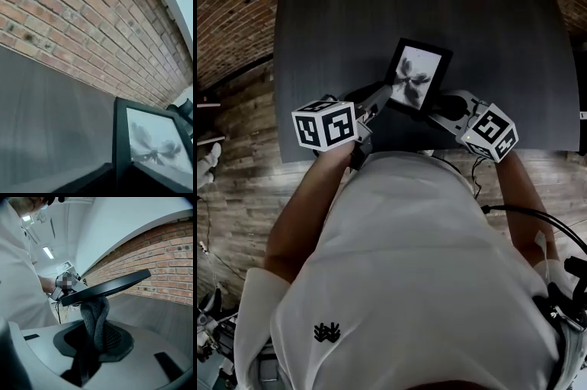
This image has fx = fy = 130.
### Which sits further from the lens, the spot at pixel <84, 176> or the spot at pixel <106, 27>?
I think the spot at pixel <106, 27>.

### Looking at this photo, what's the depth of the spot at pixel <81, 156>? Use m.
Somewhere near 0.370 m.

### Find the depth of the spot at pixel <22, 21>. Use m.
I'd say 0.508 m.

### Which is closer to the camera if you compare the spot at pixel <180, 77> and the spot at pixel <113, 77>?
The spot at pixel <113, 77>.

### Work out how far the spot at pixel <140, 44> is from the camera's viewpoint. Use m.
Approximately 0.759 m.

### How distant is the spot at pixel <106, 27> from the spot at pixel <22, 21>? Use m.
Just about 0.407 m.

